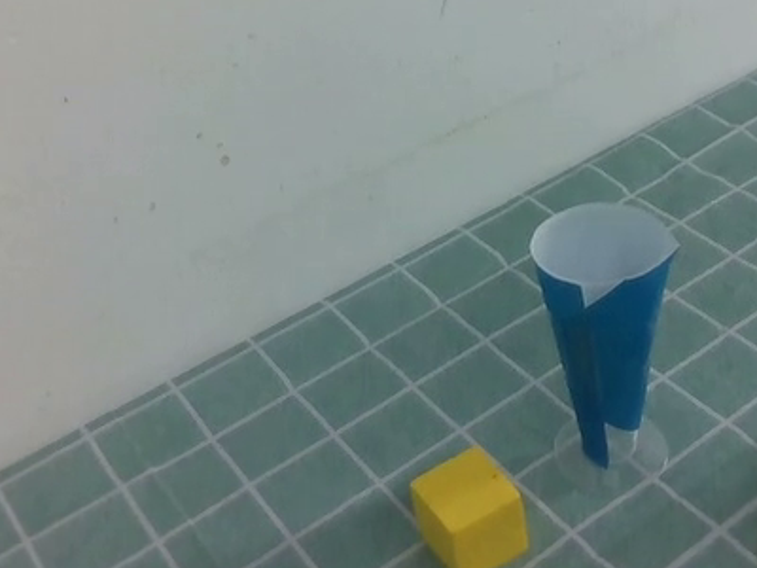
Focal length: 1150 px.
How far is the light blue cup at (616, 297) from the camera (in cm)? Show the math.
Actual span ≈ 9.8 cm
Edges: (592, 204), (645, 405)
Apparent span = sqrt((645 - 592)^2 + (405 - 204)^2) = 208 px
Distance = focal length * actual span / apparent span = 1150 * 9.8 / 208 = 54.2 cm
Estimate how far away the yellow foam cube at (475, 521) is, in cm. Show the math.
Actual span ≈ 5.0 cm
Edges: (442, 465), (500, 564)
Apparent span = sqrt((500 - 442)^2 + (564 - 465)^2) = 115 px
Distance = focal length * actual span / apparent span = 1150 * 5.0 / 115 = 50.0 cm
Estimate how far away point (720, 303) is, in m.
0.642
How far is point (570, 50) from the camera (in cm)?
73.2
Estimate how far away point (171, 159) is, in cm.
59.0
